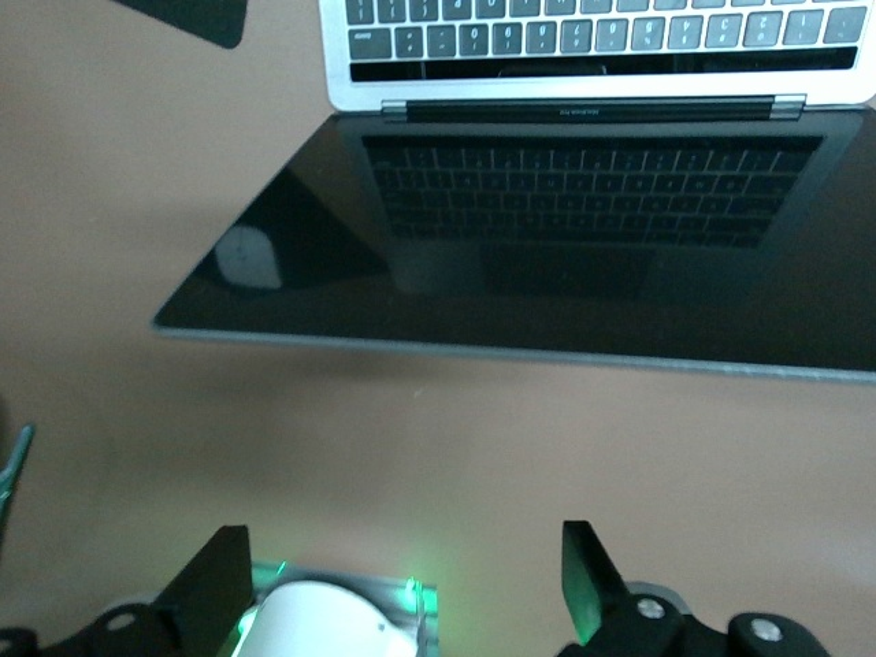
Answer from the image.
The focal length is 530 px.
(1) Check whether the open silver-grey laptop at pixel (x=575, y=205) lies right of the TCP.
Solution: Yes
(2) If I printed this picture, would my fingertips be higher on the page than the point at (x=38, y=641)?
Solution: Yes
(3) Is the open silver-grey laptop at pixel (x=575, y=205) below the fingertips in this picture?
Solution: No
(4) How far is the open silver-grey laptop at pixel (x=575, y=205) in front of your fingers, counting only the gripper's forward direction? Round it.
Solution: 0.07 m
